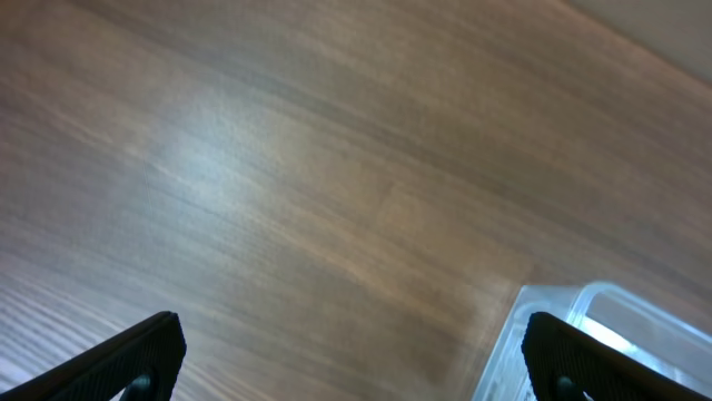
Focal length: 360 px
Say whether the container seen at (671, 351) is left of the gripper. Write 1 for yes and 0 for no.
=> 0
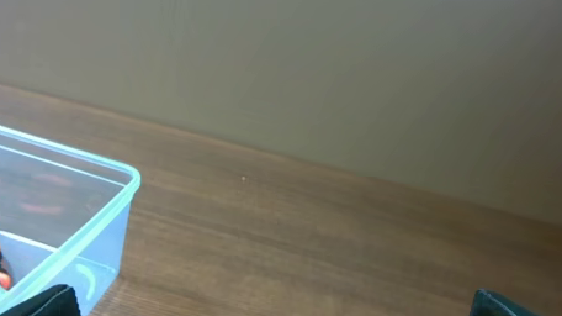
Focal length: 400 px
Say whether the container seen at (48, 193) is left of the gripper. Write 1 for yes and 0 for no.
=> 1
